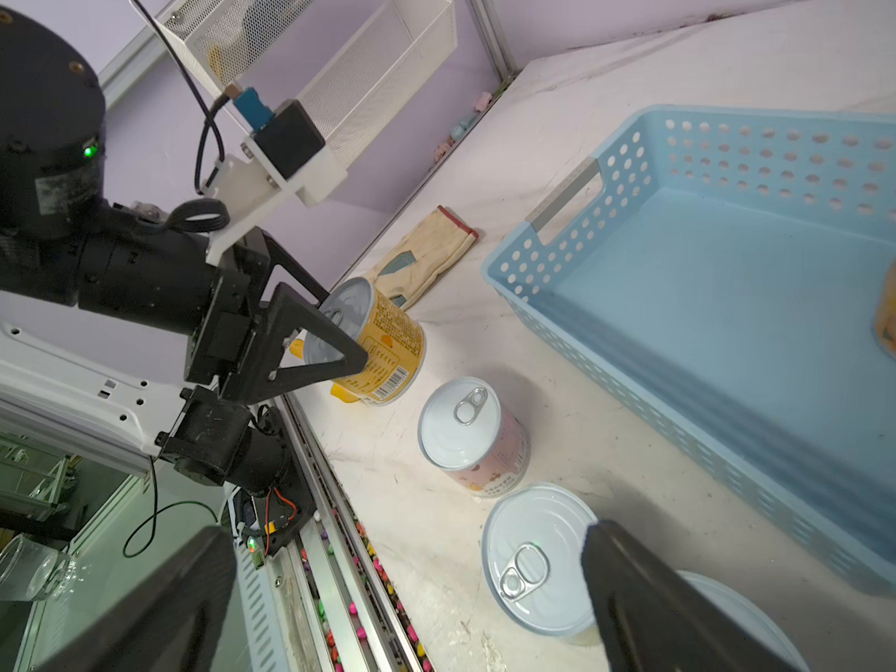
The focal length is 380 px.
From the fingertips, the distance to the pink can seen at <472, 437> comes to 20.4 centimetres.
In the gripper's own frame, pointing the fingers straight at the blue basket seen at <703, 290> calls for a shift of 24.1 centimetres right and 2.3 centimetres down.
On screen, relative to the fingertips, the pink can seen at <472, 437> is higher.
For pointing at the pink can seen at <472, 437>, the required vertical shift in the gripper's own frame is down.
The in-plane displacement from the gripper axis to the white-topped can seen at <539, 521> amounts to 8.2 centimetres right and 11.5 centimetres down.
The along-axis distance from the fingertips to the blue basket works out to 22.6 centimetres.
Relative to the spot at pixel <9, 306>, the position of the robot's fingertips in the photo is lower.
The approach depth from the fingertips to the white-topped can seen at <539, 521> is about 9.6 centimetres.
